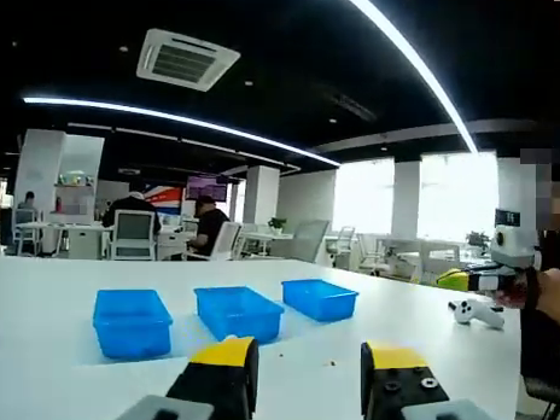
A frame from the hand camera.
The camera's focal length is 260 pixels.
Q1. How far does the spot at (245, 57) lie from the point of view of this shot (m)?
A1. 2.32

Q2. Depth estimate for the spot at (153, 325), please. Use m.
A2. 0.31

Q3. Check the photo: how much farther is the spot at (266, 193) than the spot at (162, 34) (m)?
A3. 3.66

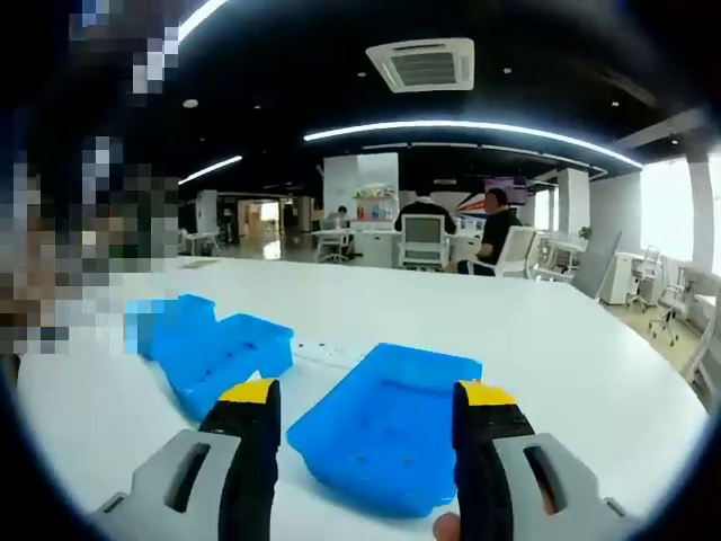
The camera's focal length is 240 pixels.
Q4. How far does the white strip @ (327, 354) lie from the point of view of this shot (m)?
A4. 0.35

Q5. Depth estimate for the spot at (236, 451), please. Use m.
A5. 0.04

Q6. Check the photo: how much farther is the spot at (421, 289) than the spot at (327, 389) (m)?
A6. 0.41

